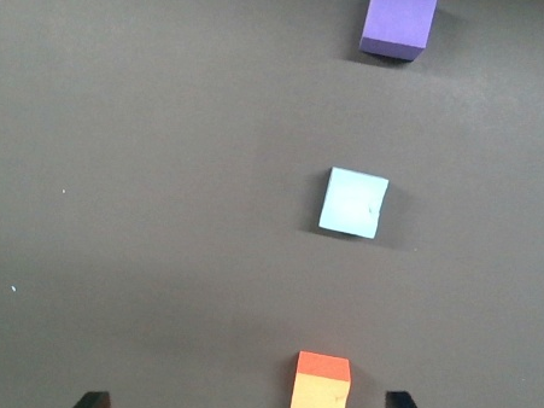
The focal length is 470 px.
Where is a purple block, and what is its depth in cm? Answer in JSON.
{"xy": [402, 6], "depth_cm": 44.1}
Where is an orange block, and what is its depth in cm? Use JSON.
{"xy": [321, 386], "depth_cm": 51.5}
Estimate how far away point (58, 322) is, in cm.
60.7
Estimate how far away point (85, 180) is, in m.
0.570
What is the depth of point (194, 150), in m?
0.547
